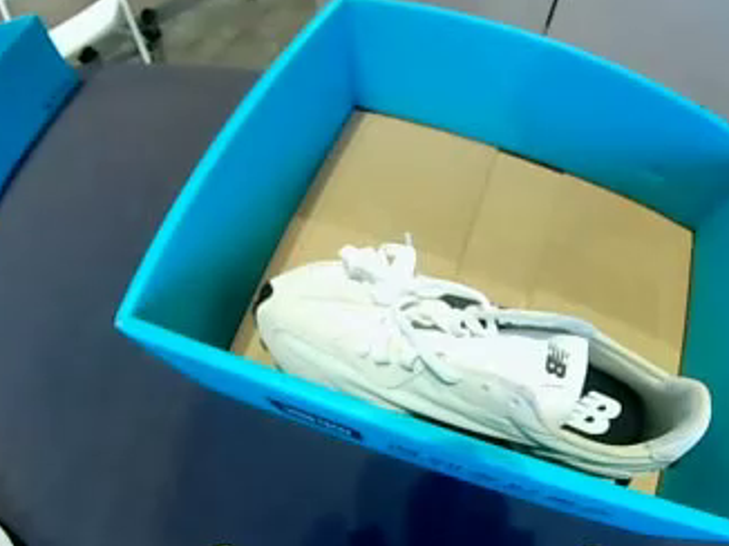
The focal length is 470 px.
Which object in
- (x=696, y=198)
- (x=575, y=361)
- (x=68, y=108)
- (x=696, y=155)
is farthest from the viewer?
(x=68, y=108)

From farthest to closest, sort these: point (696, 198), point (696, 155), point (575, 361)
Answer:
point (696, 198) > point (696, 155) > point (575, 361)

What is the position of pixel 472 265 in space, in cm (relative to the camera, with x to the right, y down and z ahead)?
(8.7, -0.8, 37.5)

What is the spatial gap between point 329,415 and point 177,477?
6.98 inches

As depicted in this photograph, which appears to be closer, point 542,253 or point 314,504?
point 314,504

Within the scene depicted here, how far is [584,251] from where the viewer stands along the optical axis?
1.239ft

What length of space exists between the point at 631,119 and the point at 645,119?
0.011 meters

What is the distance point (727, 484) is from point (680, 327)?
0.168m

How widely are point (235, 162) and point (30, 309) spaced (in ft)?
0.945

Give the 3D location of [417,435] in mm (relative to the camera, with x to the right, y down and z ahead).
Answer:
(22, 67, 188)

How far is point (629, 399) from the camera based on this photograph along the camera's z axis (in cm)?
27.1

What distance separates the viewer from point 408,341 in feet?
0.809

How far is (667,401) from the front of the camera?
233 mm

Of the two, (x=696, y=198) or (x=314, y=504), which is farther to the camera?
(x=696, y=198)

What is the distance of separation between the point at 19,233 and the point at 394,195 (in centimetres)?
41.6

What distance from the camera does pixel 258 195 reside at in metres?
0.330

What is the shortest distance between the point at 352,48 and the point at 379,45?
0.025 meters

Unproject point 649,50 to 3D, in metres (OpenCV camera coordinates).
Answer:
(0.952, -0.864, 1.327)

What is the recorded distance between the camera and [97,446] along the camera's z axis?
32.6 centimetres

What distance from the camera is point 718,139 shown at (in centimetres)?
29.0

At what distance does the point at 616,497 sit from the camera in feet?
0.559

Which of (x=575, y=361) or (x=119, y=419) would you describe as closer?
(x=575, y=361)

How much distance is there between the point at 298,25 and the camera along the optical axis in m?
1.794
